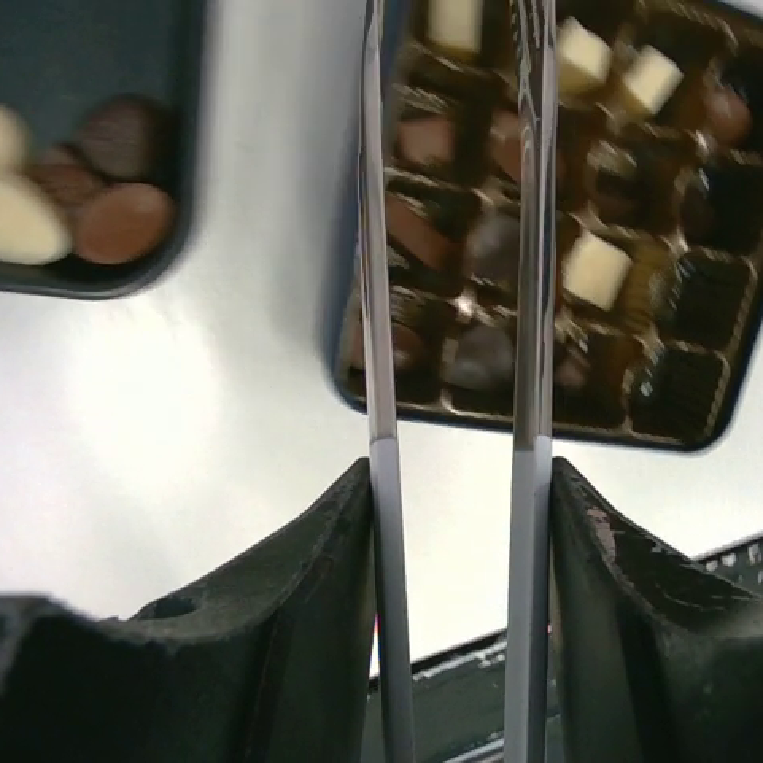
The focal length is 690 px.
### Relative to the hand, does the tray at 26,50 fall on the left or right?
Left, that's it.

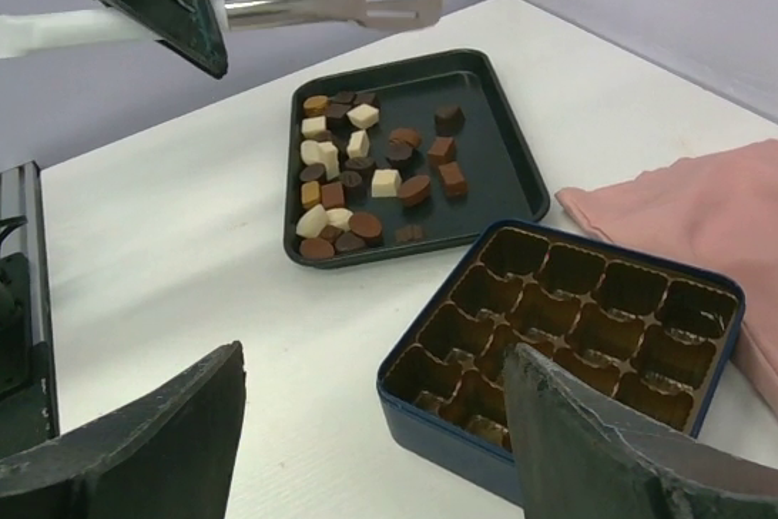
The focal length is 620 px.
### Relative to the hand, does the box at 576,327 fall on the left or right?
Right, that's it.

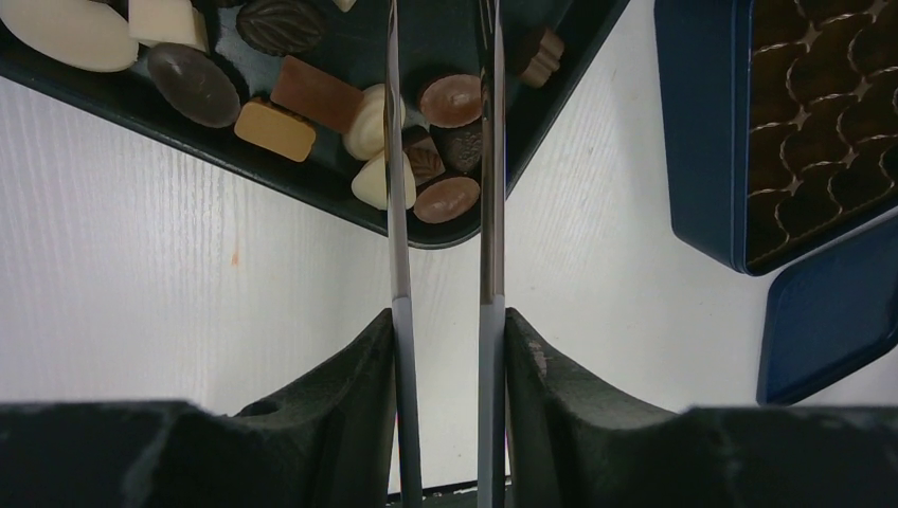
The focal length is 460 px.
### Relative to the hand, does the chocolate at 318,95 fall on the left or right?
Left, that's it.

